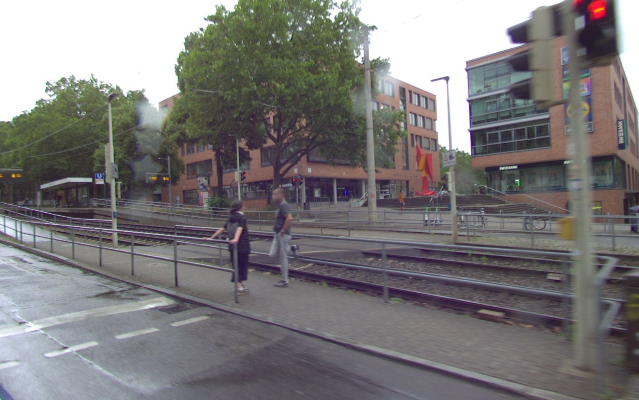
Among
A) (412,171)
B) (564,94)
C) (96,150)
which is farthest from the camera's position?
(412,171)

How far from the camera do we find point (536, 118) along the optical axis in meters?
38.3

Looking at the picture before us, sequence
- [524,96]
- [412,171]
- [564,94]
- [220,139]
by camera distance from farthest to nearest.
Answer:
[412,171]
[220,139]
[524,96]
[564,94]

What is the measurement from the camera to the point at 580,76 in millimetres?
3470

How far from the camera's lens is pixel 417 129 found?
198 ft

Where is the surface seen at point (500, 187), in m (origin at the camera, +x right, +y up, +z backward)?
(19.39, 1.32, -42.57)

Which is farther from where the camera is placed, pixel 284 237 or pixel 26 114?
pixel 26 114

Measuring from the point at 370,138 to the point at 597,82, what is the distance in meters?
20.1

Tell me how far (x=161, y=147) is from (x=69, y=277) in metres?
37.5

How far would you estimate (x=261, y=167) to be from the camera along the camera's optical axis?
147ft

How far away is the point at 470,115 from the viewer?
42331 millimetres

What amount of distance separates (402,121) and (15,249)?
22.4 m

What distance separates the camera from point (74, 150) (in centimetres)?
4910

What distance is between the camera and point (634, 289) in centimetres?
739

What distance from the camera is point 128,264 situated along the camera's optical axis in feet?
32.9

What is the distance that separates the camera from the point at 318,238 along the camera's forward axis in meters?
6.85

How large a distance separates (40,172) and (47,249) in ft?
170

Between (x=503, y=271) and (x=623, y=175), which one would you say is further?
(x=623, y=175)

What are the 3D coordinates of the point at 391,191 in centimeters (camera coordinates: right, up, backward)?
(983, 114, -5363)

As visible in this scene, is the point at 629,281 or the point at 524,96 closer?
the point at 524,96

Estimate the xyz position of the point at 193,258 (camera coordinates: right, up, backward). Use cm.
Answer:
(-373, -168, -1129)

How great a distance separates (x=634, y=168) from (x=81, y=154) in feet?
230

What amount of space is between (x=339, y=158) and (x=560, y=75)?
28.2 m
